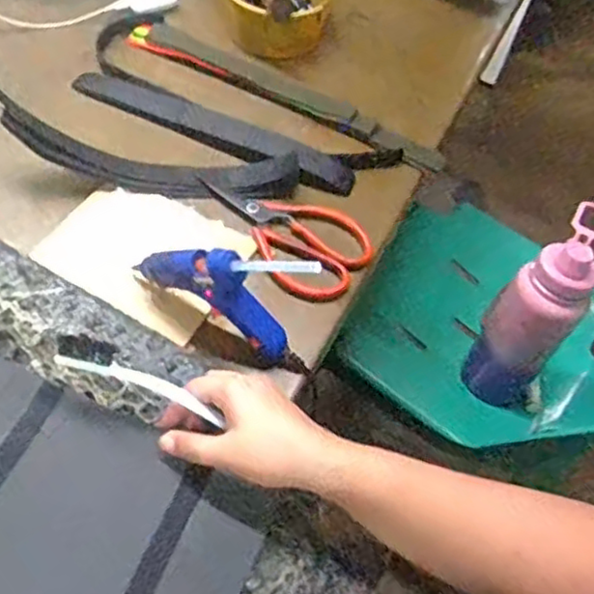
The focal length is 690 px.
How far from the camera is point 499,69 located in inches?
76.89

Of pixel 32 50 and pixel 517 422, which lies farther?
pixel 517 422

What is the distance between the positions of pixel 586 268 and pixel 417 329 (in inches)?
10.31

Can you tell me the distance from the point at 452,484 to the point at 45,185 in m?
0.455

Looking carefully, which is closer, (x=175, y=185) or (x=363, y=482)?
(x=363, y=482)

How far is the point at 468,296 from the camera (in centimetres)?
105.2

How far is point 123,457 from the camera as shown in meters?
0.488

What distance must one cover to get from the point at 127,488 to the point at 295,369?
162mm

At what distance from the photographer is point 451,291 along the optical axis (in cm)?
104.2

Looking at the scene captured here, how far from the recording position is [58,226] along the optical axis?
0.632 m

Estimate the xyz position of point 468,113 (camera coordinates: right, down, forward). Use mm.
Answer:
(481, -514, 1955)

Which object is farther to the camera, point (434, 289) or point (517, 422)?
point (434, 289)

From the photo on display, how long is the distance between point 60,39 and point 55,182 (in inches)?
9.45

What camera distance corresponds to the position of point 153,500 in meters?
0.477

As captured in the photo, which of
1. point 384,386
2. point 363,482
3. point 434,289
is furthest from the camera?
point 434,289

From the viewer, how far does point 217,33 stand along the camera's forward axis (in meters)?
0.842

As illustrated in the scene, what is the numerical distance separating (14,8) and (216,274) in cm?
50.7

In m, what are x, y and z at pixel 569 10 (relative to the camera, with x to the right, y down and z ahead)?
(0.908, -0.957, 2.343)

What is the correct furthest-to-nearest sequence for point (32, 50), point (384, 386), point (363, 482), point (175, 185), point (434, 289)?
1. point (434, 289)
2. point (384, 386)
3. point (32, 50)
4. point (175, 185)
5. point (363, 482)

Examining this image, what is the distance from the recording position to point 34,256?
613mm

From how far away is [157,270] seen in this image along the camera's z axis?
543 mm

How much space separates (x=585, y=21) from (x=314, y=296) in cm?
220.9

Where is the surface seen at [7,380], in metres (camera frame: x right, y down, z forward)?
(-0.216, 0.062, 0.507)
